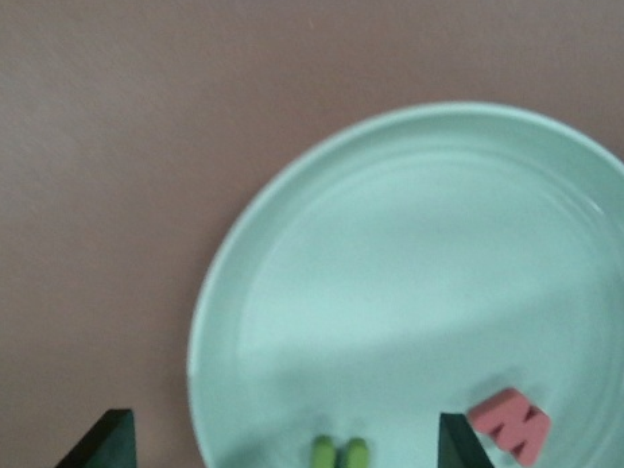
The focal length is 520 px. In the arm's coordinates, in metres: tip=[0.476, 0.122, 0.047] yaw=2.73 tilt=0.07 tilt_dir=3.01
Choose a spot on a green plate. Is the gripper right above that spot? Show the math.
Green plate: at (454, 252)
Where the gripper would land: (289, 373)
Offset right in the image: about 0.068 m
Offset up in the image: about 0.047 m
Image right, in the arm's axes = (cos(yaw), sin(yaw)) = (cos(2.73), sin(2.73)) = (-0.916, 0.400)
Image up, in the arm's axes = (-sin(yaw), cos(yaw)) = (-0.400, -0.916)
Move = offset right * image right + offset up * image up = 0.068 * (-0.916, 0.400) + 0.047 * (-0.400, -0.916) = (-0.081, -0.016) m
New position = tip + move = (0.476, 0.122) + (-0.081, -0.016) = (0.395, 0.106) m
Length of the move = sqrt((-0.081)^2 + (-0.016)^2) = 0.083 m
Lined up (within 0.02 m)? 0.083 >= 0.02, so no
